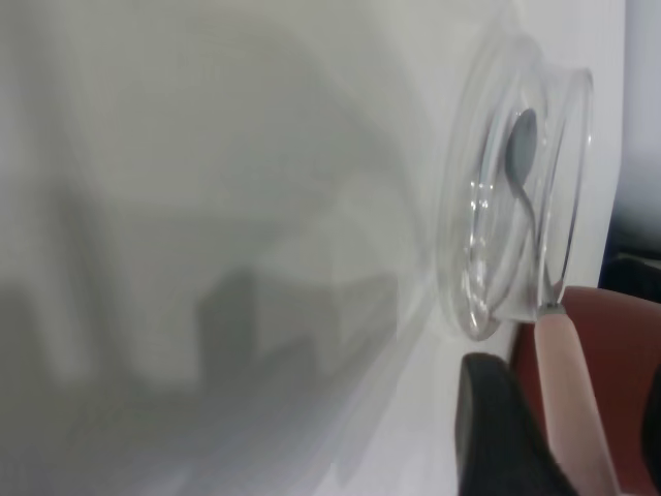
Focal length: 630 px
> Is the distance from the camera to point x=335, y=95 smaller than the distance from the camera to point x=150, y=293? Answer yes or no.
no
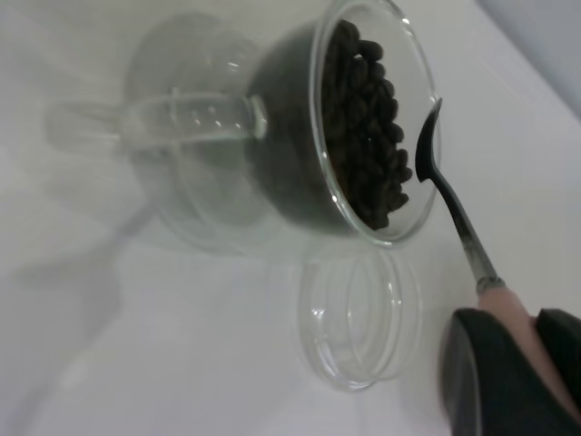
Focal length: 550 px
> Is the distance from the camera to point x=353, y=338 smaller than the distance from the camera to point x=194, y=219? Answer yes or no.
no
